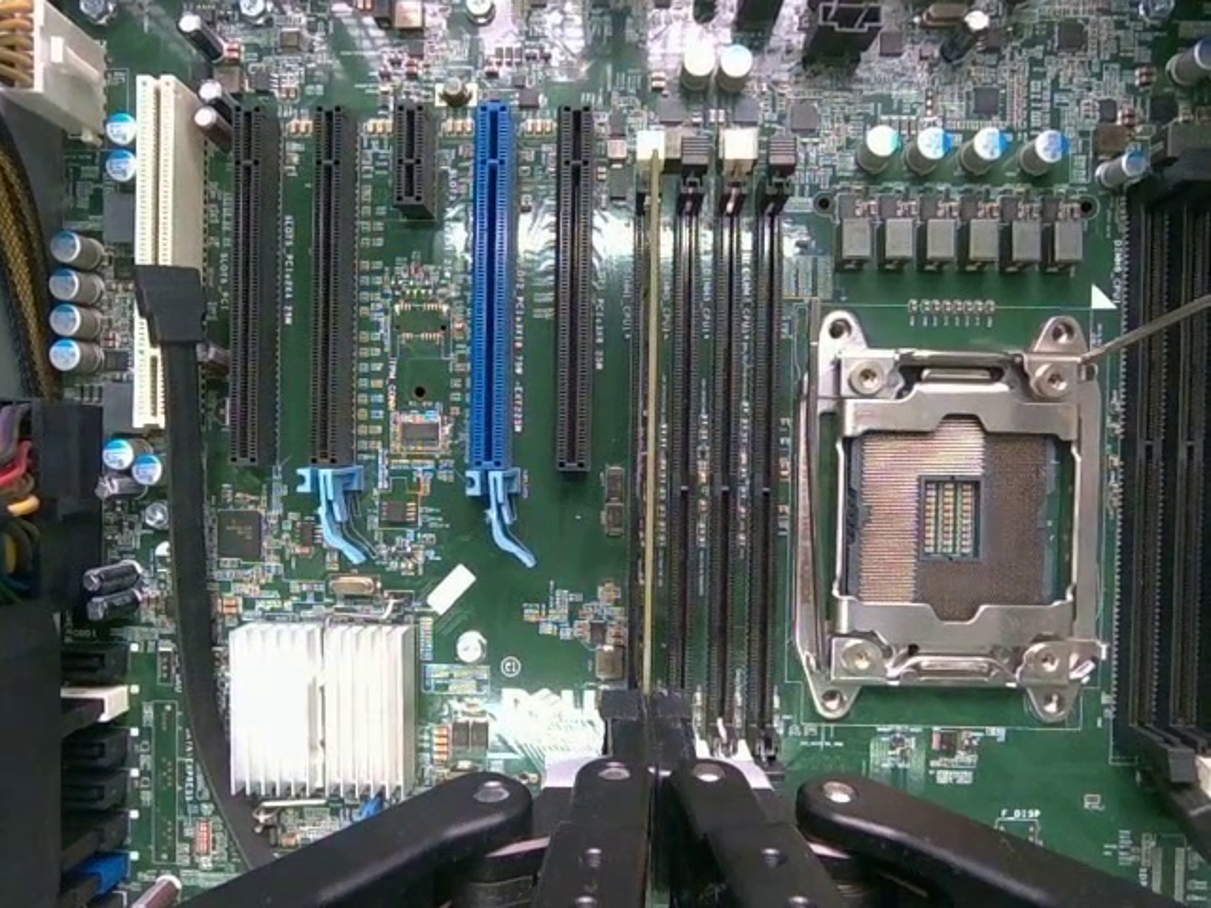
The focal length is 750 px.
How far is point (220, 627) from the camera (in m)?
0.194
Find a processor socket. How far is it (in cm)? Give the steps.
Location: (956, 524)
Edge pixels: (949, 685), (955, 353)
Span in pixels = √((955 - 949)² + (685 - 353)²) = 332 px
Physical span ≈ 8.3 cm
Depth = focal length · physical span / span in pixels = 750 · 8.3 / 332 = 18.8 cm
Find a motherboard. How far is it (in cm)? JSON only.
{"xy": [653, 350], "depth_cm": 17.9}
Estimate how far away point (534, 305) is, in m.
0.191
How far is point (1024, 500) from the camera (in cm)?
18.6
